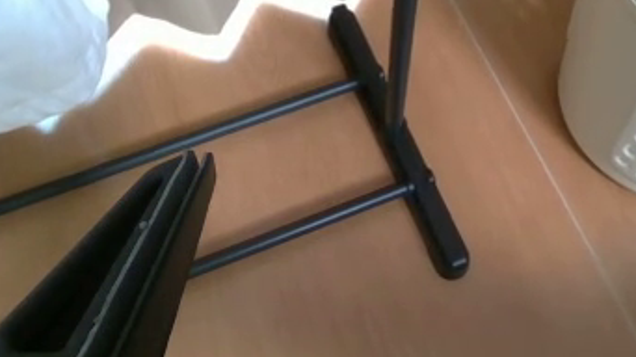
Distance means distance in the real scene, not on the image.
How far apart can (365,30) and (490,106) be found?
215 millimetres

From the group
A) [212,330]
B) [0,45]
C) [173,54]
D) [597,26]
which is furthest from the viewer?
[173,54]

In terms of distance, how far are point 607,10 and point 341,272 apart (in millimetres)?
422

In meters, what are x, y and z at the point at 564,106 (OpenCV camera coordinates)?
(0.326, -0.096, 0.782)

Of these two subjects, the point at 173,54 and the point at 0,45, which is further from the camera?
the point at 173,54

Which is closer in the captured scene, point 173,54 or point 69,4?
point 69,4

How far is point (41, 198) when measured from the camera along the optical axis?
81.9cm

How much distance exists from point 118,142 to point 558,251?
599mm

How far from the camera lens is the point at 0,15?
1.390 ft

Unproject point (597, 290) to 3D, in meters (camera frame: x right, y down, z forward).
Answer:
(0.346, 0.139, 0.719)

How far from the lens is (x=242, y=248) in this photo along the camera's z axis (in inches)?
30.01

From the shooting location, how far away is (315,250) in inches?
30.51

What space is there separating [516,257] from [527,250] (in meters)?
0.02

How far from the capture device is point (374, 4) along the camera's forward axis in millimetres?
923

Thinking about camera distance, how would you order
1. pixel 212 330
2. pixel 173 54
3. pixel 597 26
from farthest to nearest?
pixel 173 54 → pixel 212 330 → pixel 597 26

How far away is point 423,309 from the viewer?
0.73 metres

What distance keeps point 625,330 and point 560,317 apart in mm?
80

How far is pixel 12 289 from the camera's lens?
0.79m

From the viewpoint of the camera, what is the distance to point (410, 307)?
0.73 metres

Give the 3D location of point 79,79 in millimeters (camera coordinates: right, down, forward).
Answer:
(-183, -77, 496)

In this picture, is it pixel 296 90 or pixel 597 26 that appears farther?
pixel 296 90

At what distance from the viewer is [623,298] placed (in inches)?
28.04

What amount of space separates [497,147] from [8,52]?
584 millimetres
